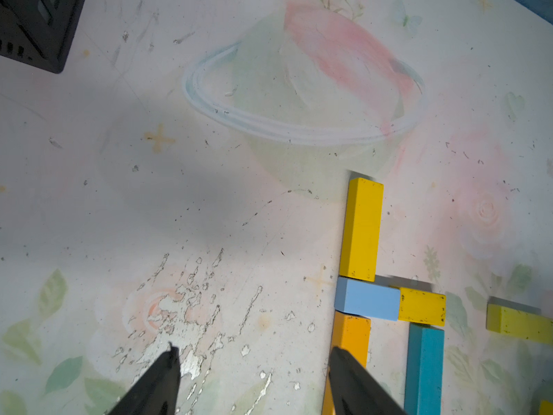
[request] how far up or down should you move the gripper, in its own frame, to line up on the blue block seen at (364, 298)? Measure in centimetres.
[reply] 6.8 cm down
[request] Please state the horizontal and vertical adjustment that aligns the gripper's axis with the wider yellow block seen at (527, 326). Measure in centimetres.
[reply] 31.5 cm to the right, 13.3 cm down
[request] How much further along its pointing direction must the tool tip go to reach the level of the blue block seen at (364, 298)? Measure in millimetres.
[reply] 97 mm
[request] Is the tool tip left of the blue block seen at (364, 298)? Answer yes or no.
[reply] yes
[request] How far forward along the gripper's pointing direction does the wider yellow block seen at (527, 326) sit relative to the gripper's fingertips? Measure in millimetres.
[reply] 124 mm
